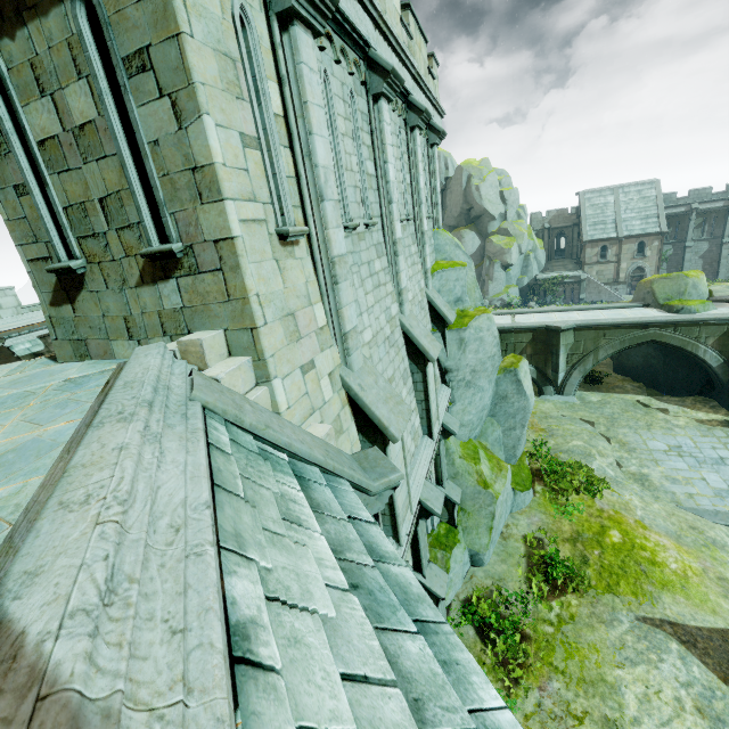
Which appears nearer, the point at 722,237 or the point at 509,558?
the point at 509,558

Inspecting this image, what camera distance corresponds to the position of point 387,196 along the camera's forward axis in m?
7.77

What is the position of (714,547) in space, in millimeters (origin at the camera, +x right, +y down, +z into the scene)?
(11959, 6242, 12445)

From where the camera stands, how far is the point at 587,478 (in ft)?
48.2

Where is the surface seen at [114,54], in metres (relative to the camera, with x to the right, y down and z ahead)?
(-2.27, -2.82, 3.31)

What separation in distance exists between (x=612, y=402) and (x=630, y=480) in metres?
7.44

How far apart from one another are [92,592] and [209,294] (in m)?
3.44

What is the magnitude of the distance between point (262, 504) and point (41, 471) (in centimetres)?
152

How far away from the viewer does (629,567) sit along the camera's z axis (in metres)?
11.3

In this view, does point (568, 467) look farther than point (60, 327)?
Yes

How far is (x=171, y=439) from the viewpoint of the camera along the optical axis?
2219mm

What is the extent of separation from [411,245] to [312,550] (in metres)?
9.37

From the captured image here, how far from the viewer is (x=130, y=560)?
1.21 meters

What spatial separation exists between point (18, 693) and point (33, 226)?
18.4 ft

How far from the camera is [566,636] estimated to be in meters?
9.99

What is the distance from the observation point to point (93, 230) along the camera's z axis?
13.9ft

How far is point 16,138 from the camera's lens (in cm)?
412

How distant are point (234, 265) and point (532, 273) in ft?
175

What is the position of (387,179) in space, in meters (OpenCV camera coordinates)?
(0.49, -3.89, 7.67)

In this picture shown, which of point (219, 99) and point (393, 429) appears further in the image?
point (393, 429)

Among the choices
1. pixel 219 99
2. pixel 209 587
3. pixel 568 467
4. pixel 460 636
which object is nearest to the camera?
pixel 209 587

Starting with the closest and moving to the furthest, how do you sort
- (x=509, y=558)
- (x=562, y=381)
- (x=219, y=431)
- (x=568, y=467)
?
(x=219, y=431) < (x=509, y=558) < (x=568, y=467) < (x=562, y=381)

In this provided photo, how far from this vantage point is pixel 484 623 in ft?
34.7
